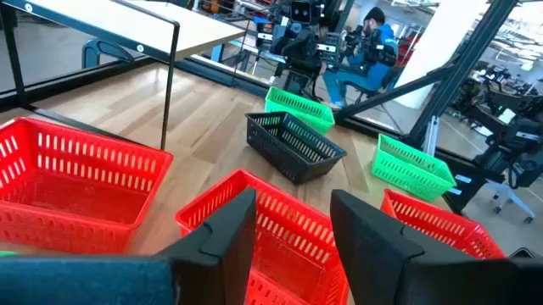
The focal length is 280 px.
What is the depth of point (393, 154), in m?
0.62
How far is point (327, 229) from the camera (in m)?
0.29
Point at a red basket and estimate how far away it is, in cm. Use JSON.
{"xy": [81, 178], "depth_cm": 29.9}
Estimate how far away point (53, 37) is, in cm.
256.1
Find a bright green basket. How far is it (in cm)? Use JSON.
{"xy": [404, 166], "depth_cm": 53.2}
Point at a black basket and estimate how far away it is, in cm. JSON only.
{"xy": [297, 140], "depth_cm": 54.4}
